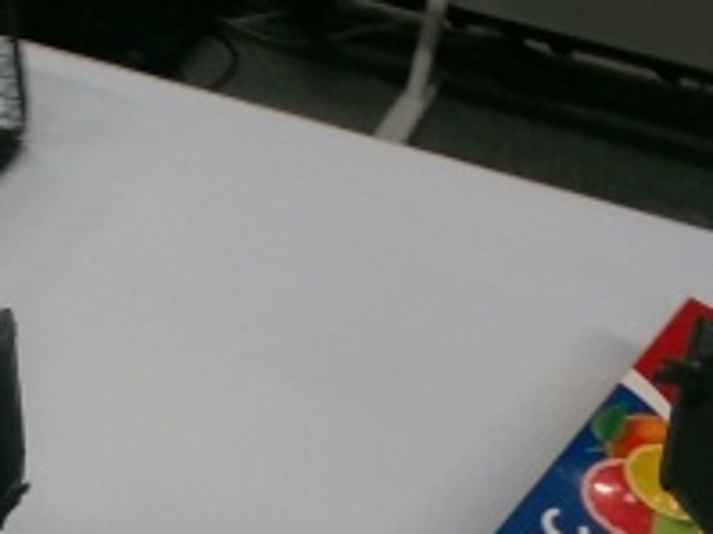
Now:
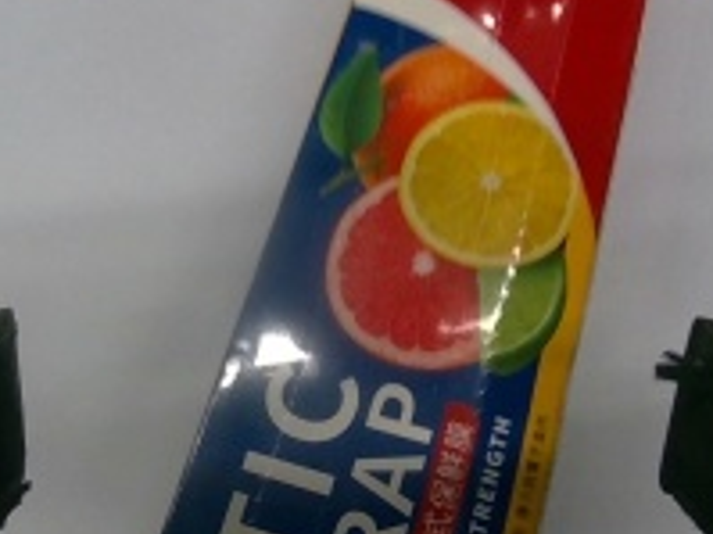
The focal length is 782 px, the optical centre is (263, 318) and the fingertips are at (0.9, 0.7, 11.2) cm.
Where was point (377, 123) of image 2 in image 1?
[621, 434]
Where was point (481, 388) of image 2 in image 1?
out of view
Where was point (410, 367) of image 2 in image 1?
out of view
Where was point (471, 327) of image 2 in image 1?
[646, 530]
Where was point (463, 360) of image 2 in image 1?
out of view
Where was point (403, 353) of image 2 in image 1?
[613, 528]
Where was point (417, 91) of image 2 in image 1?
[643, 430]
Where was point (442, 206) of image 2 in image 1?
[644, 480]
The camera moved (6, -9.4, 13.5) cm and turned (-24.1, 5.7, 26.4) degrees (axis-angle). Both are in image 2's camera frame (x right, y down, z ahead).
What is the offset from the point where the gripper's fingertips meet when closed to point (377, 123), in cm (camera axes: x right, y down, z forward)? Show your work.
Match in image 1: (621, 434)
Lens distortion: small
Corrected for the turn = (621, 434) rotated by (24.1, -5.7, -26.4) degrees = (491, -50)
Shift in y = -50 − 123 = -173 px
Pixels from centre = -50 − 318 = -368 px
Depth = (focal length × move down − pixels from centre × move ahead) / shift = (782 × (-9.4) − (-368) × 13.5) / (-173) = (-7350.8 − (-4968)) / (-173) = -2382.8 / (-173) = 13.8 cm
Right of the camera = (x − centre x) × depth / focal length = (377 − 263) × 13.8 / 782 = 2.0 cm
Down from the camera = (y − centre y) × depth / focal length = (123 − 318) × 13.8 / 782 = -3.4 cm
Offset = (right, down, depth) − fingertips = (2.0, -3.4, 13.8) − (0.9, 0.7, 11.2) = (1.1, -4.1, 2.6) cm
If I closed now, would that point be between the fingertips? no
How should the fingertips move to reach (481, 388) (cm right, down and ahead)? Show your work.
Match in image 1: out of view, so can't triangulate
Depth by eye ≈ 11.9 cm
Right of the camera = (x − centre x) × depth / focal length = (481 − 263) × 11.9 / 782 = 3.3 cm
Down from the camera = (y − centre y) × depth / focal length = (388 − 318) × 11.9 / 782 = 1.1 cm
Offset = (right, down, depth) − fingertips = (3.3, 1.1, 11.9) − (0.9, 0.7, 11.2) = (2.4, 0.4, 0.7) cm
If I closed now, would that point be between the fingertips? maybe
